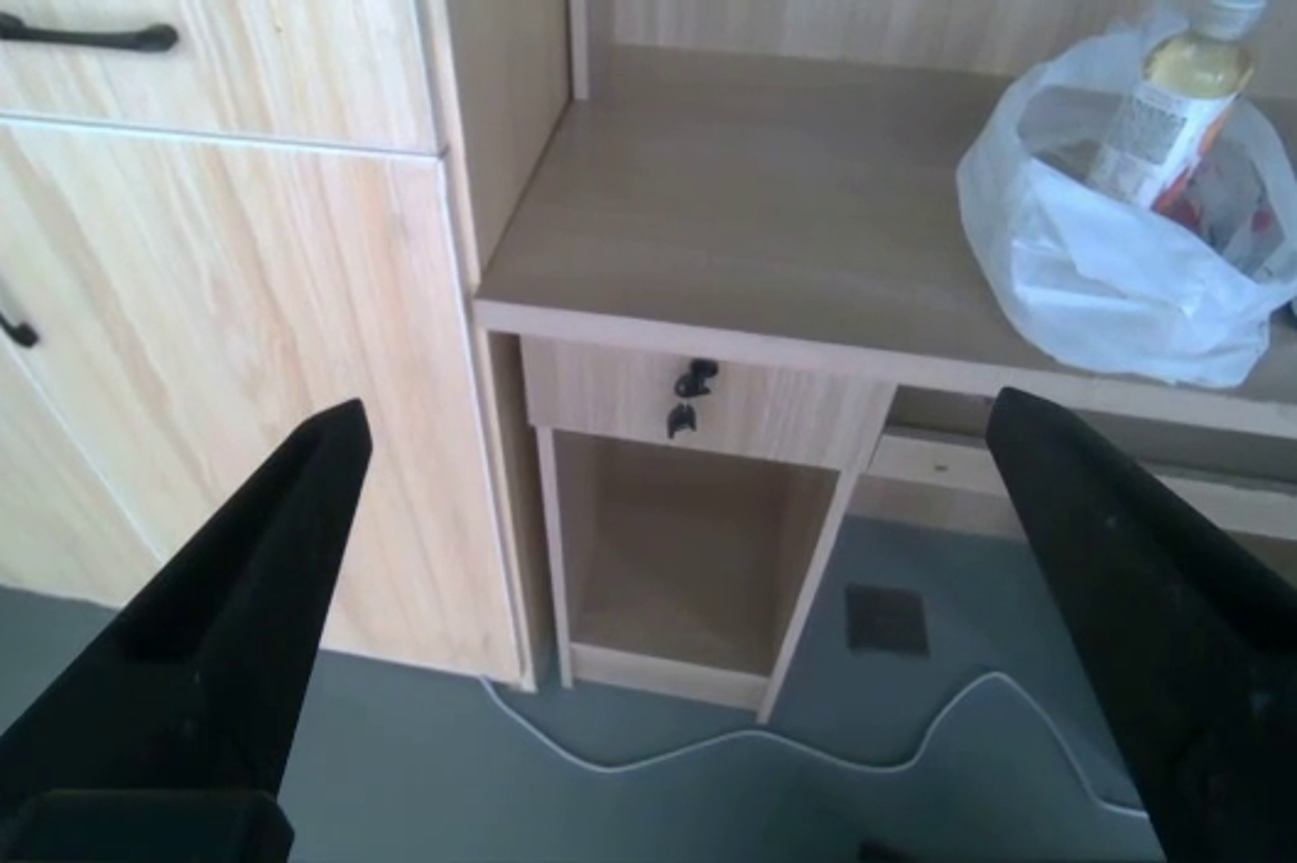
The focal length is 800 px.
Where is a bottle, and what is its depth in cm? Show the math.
Position in the image: (1165, 131)
Endpoints: (1144, 75), (1225, 121)
Size in the image = √((1225 - 1144)² + (121 - 75)²) = 93 px
Actual size ≈ 6.6 cm
Distance = focal length × actual size / size in the image = 800 × 6.6 / 93 = 56.8 cm
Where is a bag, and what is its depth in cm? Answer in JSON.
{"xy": [1136, 297], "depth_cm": 48.3}
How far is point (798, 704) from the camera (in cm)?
107.1
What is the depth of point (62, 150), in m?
0.542
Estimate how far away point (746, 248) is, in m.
0.620
